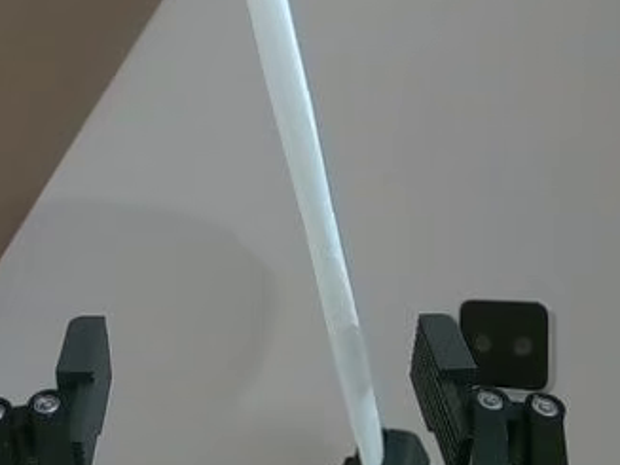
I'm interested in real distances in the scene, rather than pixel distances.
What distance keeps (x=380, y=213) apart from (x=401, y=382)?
0.139m

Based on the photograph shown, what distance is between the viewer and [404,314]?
2.059 feet

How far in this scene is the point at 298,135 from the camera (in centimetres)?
15.9

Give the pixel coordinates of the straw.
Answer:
(294, 162)

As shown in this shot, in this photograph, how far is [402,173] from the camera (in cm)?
62.8

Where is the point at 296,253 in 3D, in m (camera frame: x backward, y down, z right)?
(-0.647, 0.017, -0.013)

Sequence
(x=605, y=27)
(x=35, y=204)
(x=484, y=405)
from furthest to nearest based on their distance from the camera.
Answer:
1. (x=35, y=204)
2. (x=605, y=27)
3. (x=484, y=405)

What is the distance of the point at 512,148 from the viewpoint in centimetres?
61.4

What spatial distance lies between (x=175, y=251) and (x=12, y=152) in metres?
0.165

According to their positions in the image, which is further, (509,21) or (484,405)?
(509,21)

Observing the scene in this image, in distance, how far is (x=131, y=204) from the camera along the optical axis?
0.670 meters

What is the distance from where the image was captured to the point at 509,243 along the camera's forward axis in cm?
61.4

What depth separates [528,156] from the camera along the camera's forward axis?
61.2cm

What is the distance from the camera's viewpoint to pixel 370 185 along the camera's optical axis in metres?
0.632

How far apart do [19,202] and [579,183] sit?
475 millimetres

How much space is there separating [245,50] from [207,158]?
0.336 feet

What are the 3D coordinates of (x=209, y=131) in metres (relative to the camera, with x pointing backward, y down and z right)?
(-0.661, -0.090, -0.090)
